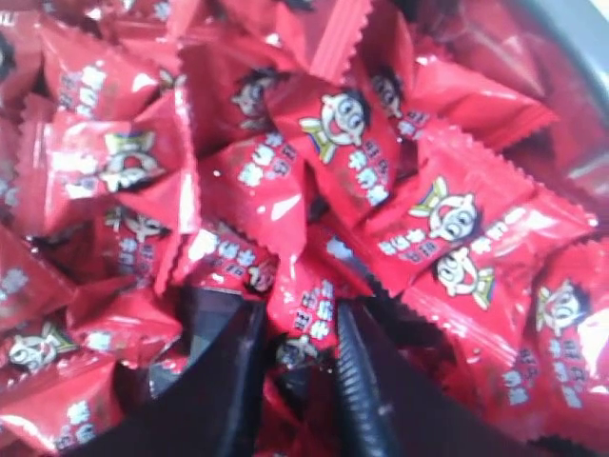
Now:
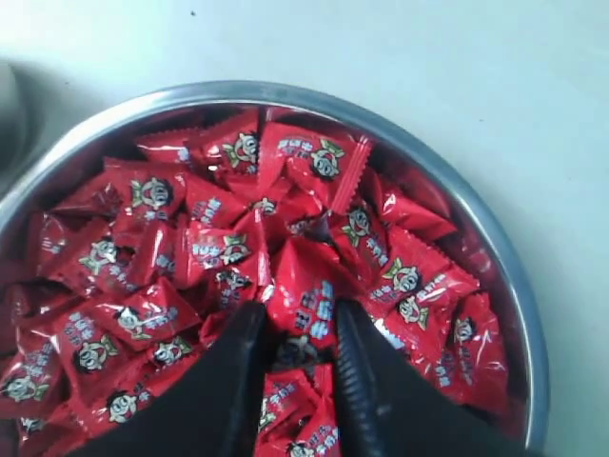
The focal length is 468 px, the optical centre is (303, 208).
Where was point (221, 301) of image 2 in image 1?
[121, 260]
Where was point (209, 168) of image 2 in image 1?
[86, 11]
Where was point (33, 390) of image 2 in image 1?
out of view
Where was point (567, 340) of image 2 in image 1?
out of view
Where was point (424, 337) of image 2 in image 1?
[485, 321]
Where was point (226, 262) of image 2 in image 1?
[114, 186]
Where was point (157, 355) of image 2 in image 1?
[12, 356]
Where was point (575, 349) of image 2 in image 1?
out of view
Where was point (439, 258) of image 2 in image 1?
[515, 179]
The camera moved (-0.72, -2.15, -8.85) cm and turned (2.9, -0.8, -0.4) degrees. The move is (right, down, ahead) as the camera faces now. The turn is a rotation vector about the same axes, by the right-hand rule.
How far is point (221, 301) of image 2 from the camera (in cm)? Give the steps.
In image 1: (121, 260)
Lens distortion: small
Corrected for the turn = (121, 260) rotated by (-2.9, 0.8, 0.4) degrees = (127, 283)
Parallax in x = 127 - 221 = -94 px
Pixels from centre = 127 - 303 = -176 px
Depth = (focal length * move right - pixels from centre * move ahead) / parallax = (468 * (-0.72) - (-176) * (-8.85)) / (-94) = (-336.96 - 1557.6) / (-94) = -1894.56 / (-94) = 20.2 cm
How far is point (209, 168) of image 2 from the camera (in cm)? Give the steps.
In image 1: (86, 11)
Lens distortion: small
Corrected for the turn = (86, 11) rotated by (-2.9, 0.8, 0.4) degrees = (99, 38)
Parallax in y = 38 - 168 = -130 px
Pixels from centre = 38 - 208 = -170 px
Depth = (focal length * move down - pixels from centre * move ahead) / parallax = (468 * (-2.15) - (-170) * (-8.85)) / (-130) = (-1006.2 - 1504.5) / (-130) = -2510.7 / (-130) = 19.3 cm
